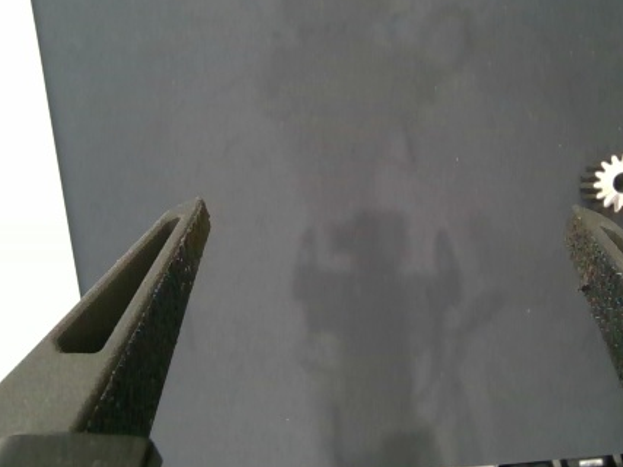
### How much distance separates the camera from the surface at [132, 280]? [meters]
Approximately 0.098 meters

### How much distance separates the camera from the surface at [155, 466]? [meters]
Approximately 0.067 meters

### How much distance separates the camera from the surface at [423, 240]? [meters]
Approximately 0.374 meters

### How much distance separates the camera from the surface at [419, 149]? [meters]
Approximately 0.368 meters

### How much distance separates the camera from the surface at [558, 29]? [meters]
Approximately 0.346 meters

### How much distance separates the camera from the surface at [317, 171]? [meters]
Approximately 0.381 meters

